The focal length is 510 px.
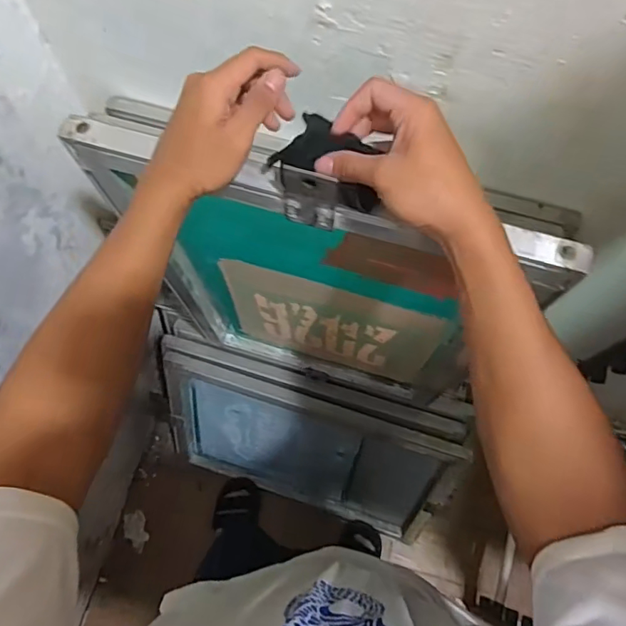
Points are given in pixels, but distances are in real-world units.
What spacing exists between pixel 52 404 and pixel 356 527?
1.179 metres

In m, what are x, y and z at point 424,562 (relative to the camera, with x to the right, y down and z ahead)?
(0.293, 0.656, 1.343)

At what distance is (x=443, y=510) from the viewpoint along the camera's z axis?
1.155m

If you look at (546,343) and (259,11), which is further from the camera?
(259,11)

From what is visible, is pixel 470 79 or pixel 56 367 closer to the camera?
pixel 56 367

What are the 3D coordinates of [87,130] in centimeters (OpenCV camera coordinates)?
(-20.5, -16.5, 46.4)

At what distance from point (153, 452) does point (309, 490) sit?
45.6 cm

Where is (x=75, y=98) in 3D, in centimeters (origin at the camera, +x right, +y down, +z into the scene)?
(-35.8, -32.4, 77.1)

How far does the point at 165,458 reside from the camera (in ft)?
4.718

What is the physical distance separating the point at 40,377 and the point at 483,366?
300 mm

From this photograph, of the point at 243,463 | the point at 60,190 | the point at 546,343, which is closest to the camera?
the point at 546,343

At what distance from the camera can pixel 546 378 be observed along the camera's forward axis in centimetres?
33.4

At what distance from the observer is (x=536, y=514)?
13.43 inches

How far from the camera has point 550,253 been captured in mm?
410

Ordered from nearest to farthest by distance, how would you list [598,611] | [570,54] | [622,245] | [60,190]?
[598,611], [570,54], [622,245], [60,190]

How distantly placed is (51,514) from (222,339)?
0.749 m

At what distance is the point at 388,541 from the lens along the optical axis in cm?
133.3

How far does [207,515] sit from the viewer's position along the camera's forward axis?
4.579ft

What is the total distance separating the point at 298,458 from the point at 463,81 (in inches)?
37.92

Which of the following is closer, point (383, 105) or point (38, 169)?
point (383, 105)

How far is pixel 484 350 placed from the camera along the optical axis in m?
0.358

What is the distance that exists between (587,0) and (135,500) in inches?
57.30

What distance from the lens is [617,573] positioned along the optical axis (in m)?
0.284
